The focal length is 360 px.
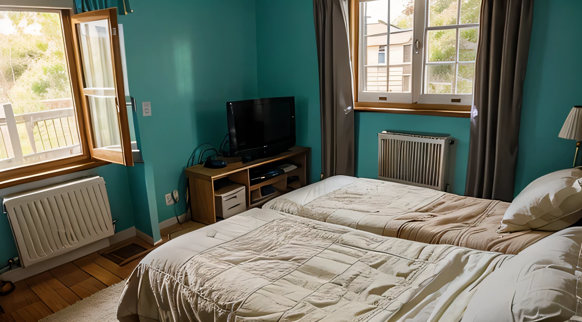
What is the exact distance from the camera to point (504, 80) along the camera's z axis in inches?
107

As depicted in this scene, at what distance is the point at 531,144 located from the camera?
2809 mm

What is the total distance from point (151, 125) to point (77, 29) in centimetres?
92

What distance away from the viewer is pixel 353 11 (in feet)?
11.6

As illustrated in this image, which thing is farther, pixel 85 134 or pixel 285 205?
pixel 85 134

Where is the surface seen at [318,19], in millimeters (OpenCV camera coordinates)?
(270, -1399, 3600)

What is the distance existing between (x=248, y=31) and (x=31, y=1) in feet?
6.83

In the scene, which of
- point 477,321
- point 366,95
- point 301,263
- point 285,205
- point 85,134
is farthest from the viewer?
point 366,95

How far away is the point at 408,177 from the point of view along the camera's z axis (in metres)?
3.41

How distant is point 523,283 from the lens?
1131 millimetres

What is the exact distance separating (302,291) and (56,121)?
2.56 metres

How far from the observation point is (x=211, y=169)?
3463mm

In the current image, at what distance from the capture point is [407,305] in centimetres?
136

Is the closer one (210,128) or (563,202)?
(563,202)

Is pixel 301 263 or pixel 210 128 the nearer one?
pixel 301 263

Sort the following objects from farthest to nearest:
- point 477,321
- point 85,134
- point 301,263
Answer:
point 85,134 → point 301,263 → point 477,321

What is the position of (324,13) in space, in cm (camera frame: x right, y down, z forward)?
(32, -144, 355)

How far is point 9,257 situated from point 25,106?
1.11m

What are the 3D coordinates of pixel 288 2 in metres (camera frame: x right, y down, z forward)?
(-0.03, -1.68, 3.86)

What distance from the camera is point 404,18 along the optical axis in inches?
131

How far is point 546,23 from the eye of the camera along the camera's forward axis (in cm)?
261

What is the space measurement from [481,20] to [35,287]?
382cm

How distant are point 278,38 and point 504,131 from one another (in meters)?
2.44
